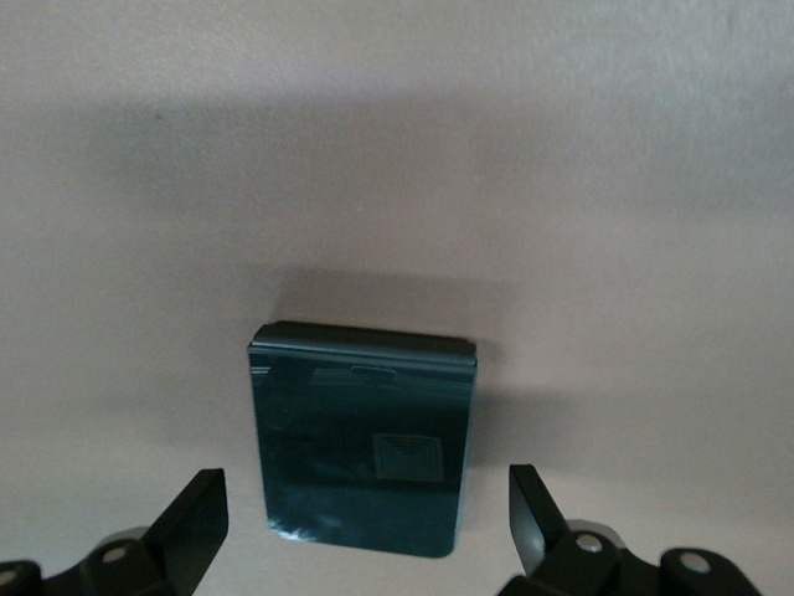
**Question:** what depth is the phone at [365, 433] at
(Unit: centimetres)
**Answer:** 15.2

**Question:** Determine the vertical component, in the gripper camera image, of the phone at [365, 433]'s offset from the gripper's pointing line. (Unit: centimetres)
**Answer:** up 1.9

